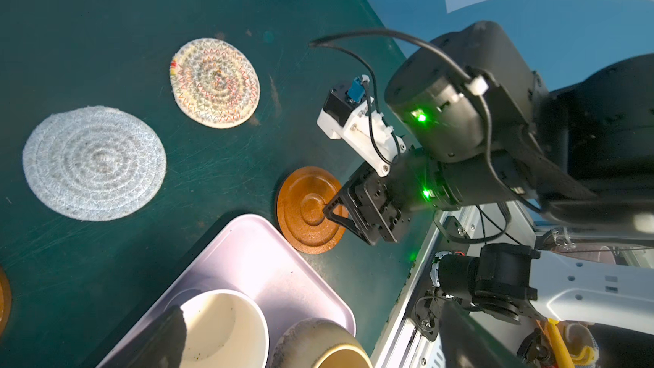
Identify whether the grey-white coaster @ (92, 152) is left or right of the gripper in the image. -> left
what sideways move puts the gripper in line with the wooden coaster @ (312, 187), in centimetres? Just the number. Count right as positive. -> 0.4
